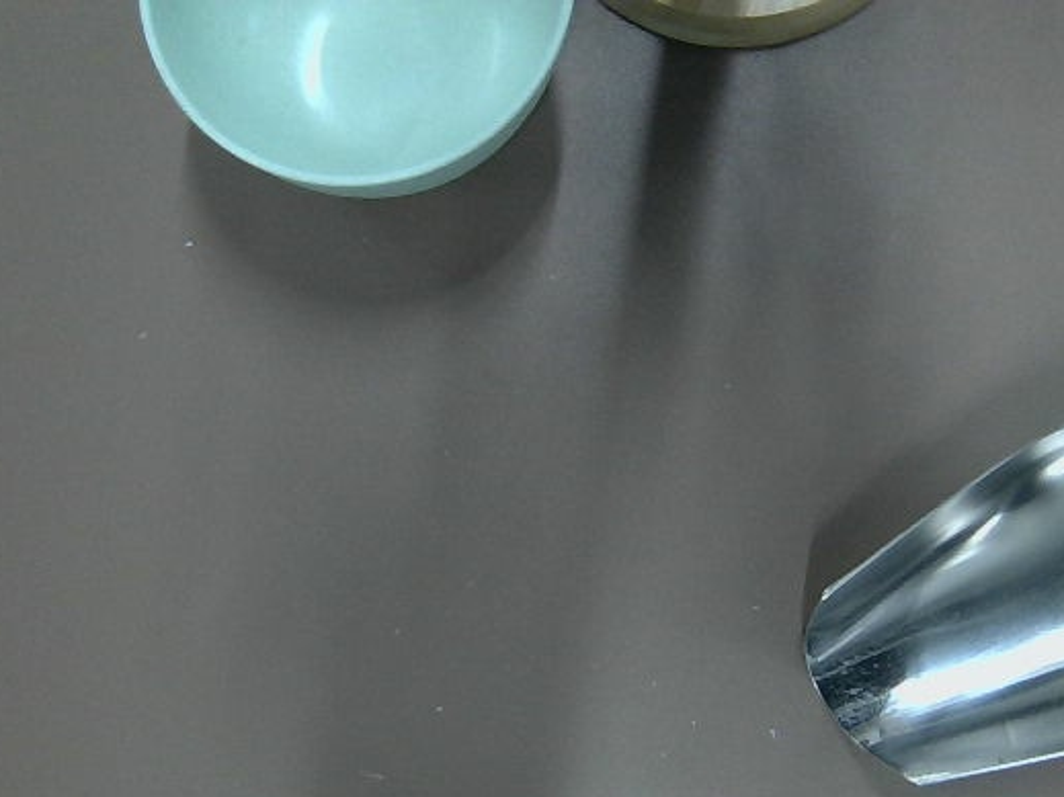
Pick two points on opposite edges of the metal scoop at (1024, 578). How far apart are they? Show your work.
True size ≈ 9.6 cm
Opposite edges: (1000, 462), (1063, 756)
Apparent size = sqrt((1063 - 1000)^2 + (756 - 462)^2) = 301 px
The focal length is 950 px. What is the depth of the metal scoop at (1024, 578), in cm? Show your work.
Depth = focal length * true size / apparent size = 950 * 9.6 / 301 = 30.3 cm
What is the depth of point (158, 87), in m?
0.345
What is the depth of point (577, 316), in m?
0.335
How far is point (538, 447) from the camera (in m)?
0.332
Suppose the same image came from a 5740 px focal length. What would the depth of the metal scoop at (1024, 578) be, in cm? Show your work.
Depth = focal length * true size / apparent size = 5740 * 9.6 / 301 = 183.1 cm
